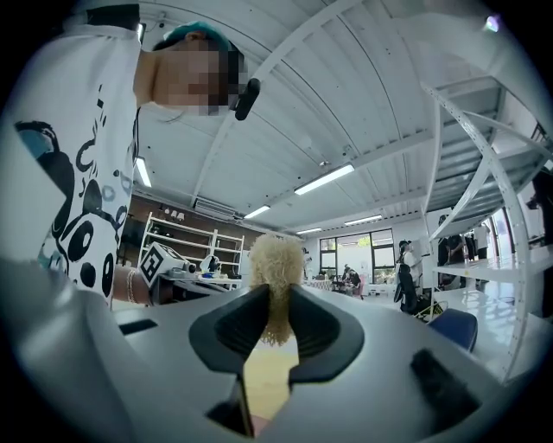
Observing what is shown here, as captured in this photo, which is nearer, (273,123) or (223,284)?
(273,123)

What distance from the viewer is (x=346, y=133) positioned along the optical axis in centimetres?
167.6

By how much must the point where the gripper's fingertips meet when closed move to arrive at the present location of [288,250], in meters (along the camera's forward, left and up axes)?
(0.004, -0.015, 0.028)

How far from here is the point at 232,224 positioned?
515.6 centimetres

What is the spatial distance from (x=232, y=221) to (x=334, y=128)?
4.595 m

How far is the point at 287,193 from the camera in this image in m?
3.416

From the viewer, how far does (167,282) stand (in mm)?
171

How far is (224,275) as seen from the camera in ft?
7.924

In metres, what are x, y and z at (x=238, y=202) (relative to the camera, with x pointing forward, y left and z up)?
(4.147, 1.326, 0.633)

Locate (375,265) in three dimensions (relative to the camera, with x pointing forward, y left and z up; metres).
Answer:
(4.492, -4.001, -1.811)

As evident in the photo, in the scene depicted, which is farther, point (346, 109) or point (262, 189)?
point (262, 189)

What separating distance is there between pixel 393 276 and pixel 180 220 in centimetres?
795.0

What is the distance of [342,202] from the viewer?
3681 millimetres

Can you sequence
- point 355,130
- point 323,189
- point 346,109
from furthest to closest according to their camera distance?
point 323,189 → point 355,130 → point 346,109

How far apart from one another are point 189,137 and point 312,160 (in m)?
2.341

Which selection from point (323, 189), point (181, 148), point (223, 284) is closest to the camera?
point (181, 148)

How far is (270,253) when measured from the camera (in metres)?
0.109

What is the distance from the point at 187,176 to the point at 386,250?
727.0 centimetres

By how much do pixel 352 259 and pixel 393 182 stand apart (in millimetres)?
3371

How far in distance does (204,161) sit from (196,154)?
0.226 m

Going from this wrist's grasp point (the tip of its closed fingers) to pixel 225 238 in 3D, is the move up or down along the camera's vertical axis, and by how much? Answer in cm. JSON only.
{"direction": "down", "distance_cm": 58.3}

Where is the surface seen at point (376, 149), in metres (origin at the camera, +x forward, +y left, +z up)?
(1.779, -1.704, 1.254)

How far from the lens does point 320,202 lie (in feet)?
12.533

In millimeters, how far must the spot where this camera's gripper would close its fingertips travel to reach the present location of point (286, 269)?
19

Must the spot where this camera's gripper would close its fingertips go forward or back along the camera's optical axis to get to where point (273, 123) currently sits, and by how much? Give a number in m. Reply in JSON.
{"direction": "forward", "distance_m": 1.583}

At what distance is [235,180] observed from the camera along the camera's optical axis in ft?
10.133

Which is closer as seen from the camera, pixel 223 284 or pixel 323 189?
pixel 223 284
